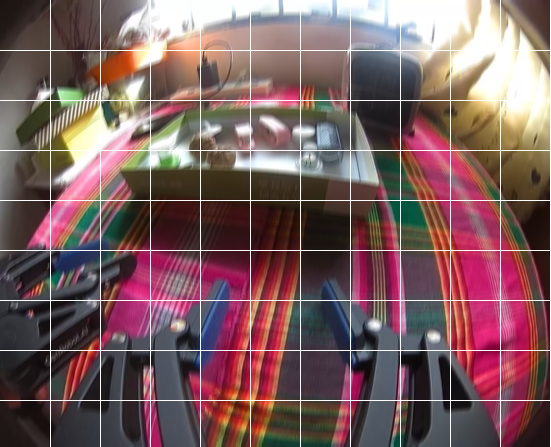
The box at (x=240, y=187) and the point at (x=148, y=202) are 10.7 centimetres apart.
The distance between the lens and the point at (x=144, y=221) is 17.5 centimetres.
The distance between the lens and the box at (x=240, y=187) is 16.5 centimetres.
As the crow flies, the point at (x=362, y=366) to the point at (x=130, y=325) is 14.4 centimetres.
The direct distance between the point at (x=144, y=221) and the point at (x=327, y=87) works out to 54.3 centimetres.
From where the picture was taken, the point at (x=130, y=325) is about 11.3 centimetres away.
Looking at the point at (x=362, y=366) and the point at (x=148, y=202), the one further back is the point at (x=148, y=202).
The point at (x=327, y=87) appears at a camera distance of 46.1 centimetres.
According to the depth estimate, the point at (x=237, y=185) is 16.2 centimetres from the camera.
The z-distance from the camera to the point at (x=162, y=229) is 16.8 centimetres.
